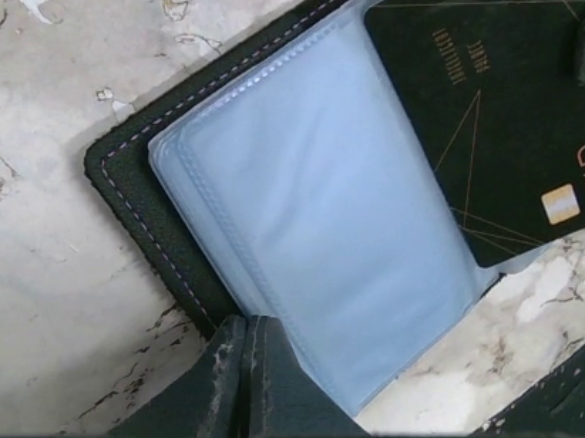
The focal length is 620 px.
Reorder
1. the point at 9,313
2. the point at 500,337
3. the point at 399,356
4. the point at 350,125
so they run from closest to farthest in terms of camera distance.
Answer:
the point at 9,313 < the point at 350,125 < the point at 399,356 < the point at 500,337

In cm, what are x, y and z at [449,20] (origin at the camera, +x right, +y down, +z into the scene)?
(3.7, -4.7, 14.8)

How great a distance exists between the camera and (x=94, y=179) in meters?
0.128

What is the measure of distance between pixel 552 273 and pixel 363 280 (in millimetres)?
85

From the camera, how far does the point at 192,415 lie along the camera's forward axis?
3.28 inches

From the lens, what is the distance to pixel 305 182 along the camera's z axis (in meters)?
0.148

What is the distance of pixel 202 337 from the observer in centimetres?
15.3

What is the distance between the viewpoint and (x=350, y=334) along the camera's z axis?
16.3 centimetres

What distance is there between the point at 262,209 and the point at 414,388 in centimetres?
8.7

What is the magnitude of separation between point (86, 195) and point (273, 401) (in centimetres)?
6.7

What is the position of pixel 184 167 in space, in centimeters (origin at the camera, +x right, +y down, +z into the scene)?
(-2.3, -1.1, 13.2)

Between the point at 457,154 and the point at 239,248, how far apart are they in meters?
0.063

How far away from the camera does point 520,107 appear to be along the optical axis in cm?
15.7

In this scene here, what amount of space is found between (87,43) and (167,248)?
0.046 m

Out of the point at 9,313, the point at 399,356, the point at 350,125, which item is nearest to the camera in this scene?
the point at 9,313

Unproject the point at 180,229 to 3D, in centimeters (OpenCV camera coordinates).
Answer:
(-2.5, 0.3, 13.8)

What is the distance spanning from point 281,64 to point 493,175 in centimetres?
6.6

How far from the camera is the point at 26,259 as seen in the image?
12.9 cm

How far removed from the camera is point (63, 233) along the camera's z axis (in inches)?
5.17

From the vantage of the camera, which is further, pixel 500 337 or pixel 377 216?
pixel 500 337

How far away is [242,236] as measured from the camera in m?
0.142

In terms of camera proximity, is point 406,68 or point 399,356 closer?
point 406,68

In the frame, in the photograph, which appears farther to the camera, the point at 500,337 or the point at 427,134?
the point at 500,337
